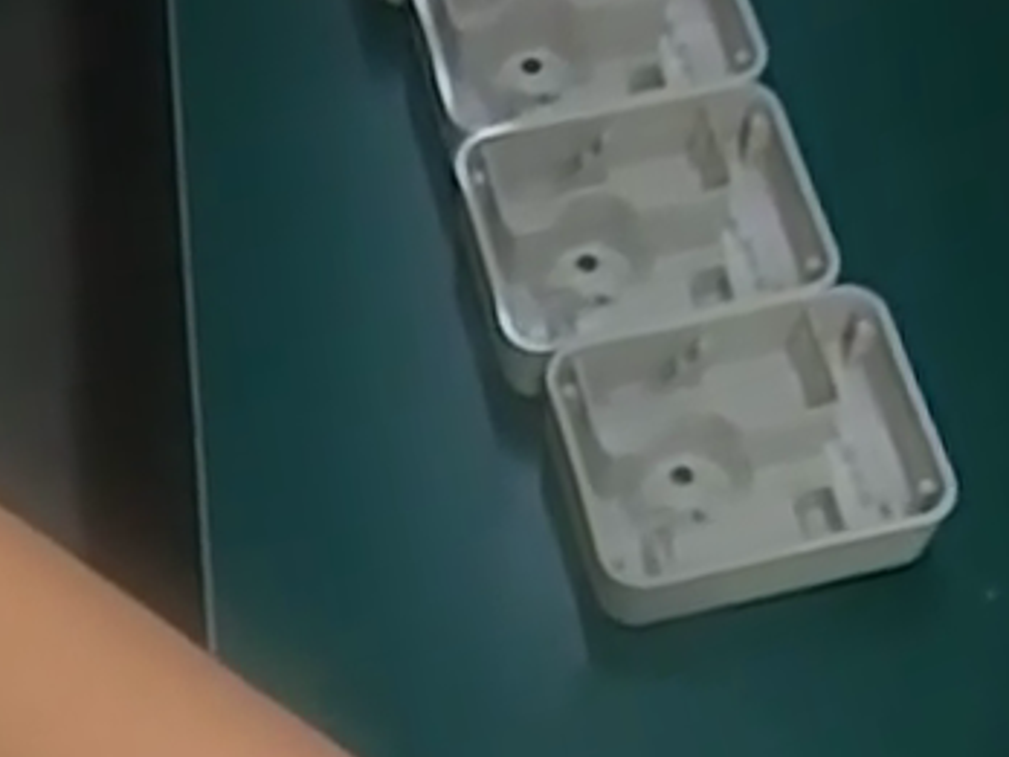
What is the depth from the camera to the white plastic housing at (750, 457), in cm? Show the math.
Edges: (568, 496), (928, 413)
Actual size across the view ~ 13.1 cm
Size in pixels = sqrt((928 - 568)**2 + (496 - 413)**2) = 369 px
Focal length ~ 1860 px
Depth = focal length * actual size / size in pixels = 1860 * 13.1 / 369 = 66.0 cm
